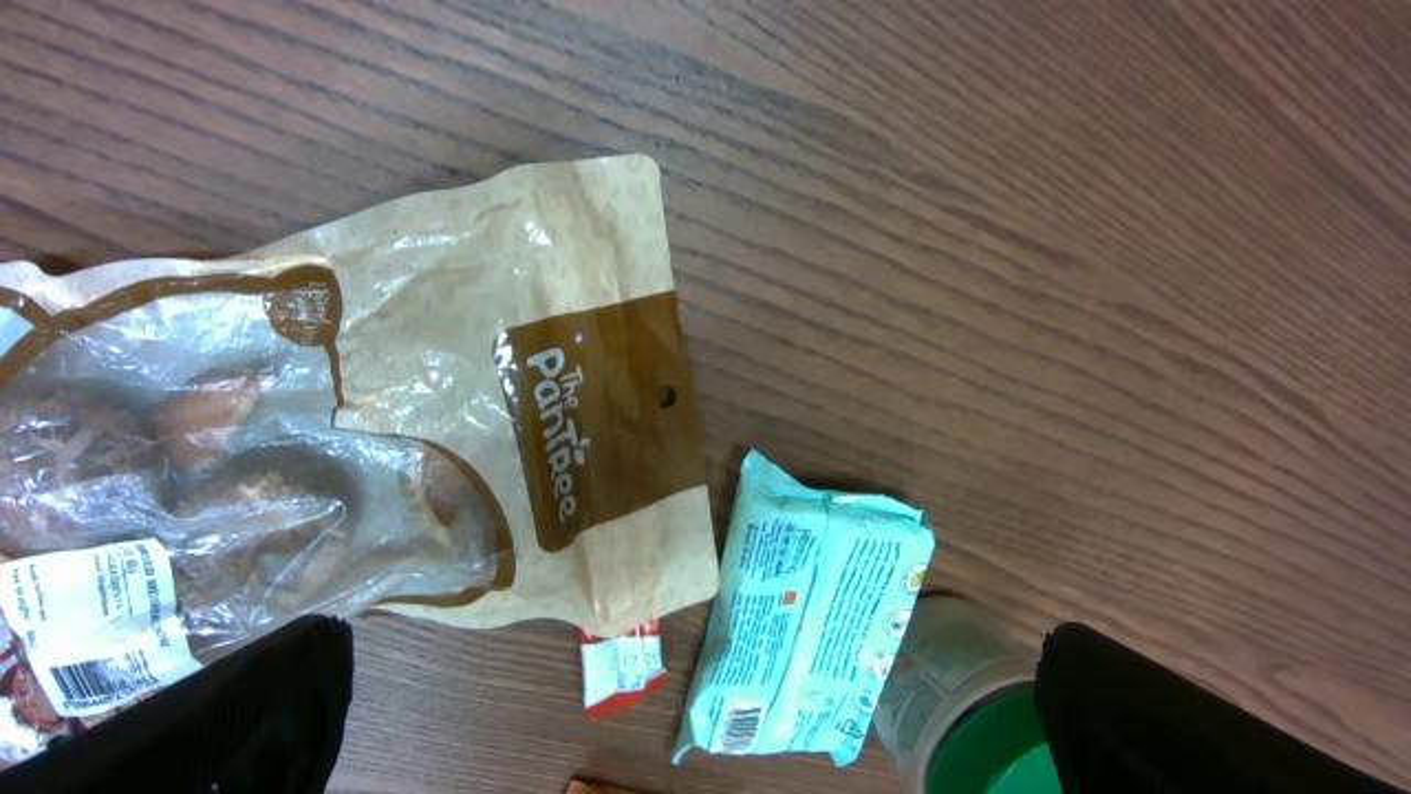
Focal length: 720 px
the packet located at 825,548 width (real) (millimetres): 70
